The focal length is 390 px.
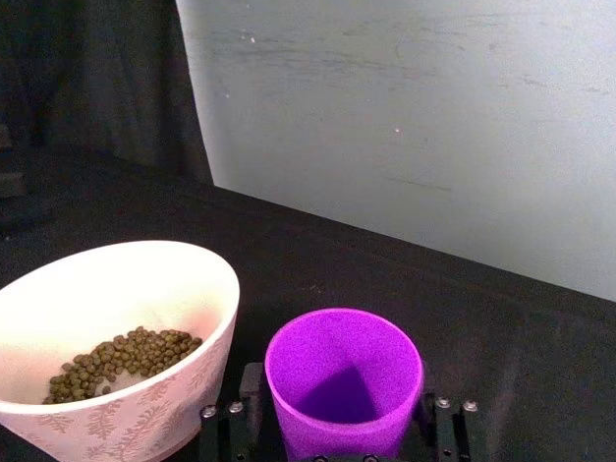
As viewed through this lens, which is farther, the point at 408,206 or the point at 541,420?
the point at 408,206

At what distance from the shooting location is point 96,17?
745 mm

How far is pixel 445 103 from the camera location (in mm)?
610

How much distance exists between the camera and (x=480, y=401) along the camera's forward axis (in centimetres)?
23.6

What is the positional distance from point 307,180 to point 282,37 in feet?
0.918

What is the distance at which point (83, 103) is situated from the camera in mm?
794

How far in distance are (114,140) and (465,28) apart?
72.2 centimetres

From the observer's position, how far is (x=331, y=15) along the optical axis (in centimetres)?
65.8

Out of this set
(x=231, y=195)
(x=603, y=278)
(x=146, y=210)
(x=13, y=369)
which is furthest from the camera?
(x=603, y=278)

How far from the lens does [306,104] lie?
29.77 inches

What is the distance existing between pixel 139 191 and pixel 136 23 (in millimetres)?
432

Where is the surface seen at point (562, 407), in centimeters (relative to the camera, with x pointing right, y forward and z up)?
(15.4, 23.0, -10.7)

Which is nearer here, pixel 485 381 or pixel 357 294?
pixel 485 381

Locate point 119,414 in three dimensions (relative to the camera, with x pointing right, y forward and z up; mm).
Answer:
(-76, 153, -74)

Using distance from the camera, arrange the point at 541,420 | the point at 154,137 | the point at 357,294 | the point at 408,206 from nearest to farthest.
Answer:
the point at 541,420 < the point at 357,294 < the point at 408,206 < the point at 154,137

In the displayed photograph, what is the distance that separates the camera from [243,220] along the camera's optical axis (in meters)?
0.455

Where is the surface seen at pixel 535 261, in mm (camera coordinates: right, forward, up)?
(373, 628, -51)

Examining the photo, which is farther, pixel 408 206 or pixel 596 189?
pixel 408 206

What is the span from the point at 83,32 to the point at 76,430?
0.830m

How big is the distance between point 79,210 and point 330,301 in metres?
0.358

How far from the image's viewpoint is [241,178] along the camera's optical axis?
3.094 ft

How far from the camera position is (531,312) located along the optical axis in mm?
305

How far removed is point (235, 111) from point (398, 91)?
386 mm
